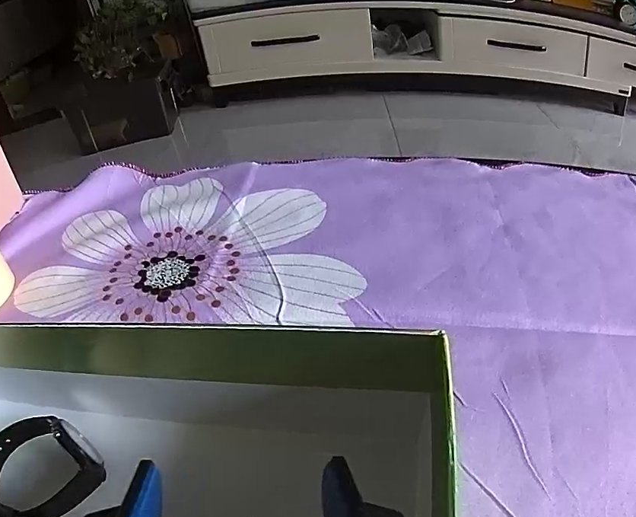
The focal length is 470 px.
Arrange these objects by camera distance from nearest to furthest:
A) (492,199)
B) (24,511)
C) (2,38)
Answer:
(24,511) → (492,199) → (2,38)

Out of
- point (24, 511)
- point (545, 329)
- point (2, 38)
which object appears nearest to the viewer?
point (24, 511)

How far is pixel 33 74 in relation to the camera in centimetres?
266.3

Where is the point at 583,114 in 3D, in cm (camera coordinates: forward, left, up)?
(159.8, -106.6, 61.7)

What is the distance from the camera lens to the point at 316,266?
0.994ft

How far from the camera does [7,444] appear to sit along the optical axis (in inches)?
7.58

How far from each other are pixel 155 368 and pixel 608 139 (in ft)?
5.887

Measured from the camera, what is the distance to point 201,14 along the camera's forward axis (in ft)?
4.887

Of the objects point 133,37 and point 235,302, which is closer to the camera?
point 235,302

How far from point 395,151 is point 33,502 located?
51.88 inches

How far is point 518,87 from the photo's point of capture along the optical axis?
164.0cm

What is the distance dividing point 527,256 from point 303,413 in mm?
195

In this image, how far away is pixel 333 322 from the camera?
0.263 m

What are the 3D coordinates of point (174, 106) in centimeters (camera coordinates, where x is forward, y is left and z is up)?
(165.7, 51.4, 59.4)

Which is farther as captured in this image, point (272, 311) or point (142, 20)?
point (142, 20)

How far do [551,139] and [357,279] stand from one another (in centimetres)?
143.9

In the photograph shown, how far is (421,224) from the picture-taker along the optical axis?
332 mm

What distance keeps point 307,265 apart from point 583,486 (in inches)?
8.27

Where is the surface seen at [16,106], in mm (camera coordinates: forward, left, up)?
(2399, 1807, 1061)

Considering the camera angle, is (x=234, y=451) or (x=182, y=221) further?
(x=182, y=221)

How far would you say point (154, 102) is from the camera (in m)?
1.523

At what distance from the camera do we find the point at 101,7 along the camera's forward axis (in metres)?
1.659

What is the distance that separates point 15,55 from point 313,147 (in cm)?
247.9
